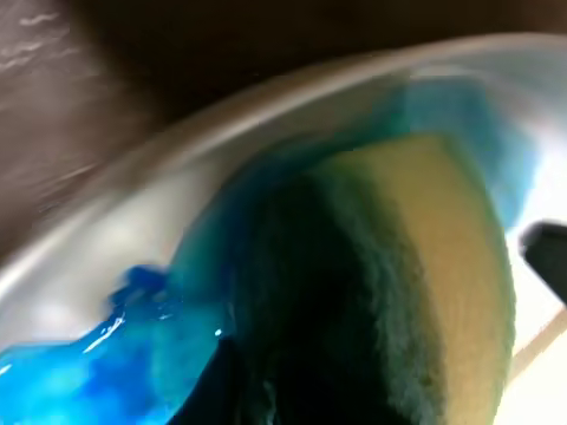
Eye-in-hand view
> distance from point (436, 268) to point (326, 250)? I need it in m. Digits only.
0.029
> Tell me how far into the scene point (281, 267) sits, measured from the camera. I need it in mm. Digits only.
87
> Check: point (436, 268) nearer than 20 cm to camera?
yes
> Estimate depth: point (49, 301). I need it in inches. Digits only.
3.0
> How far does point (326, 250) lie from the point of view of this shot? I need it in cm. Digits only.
8.7
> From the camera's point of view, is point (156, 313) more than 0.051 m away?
yes
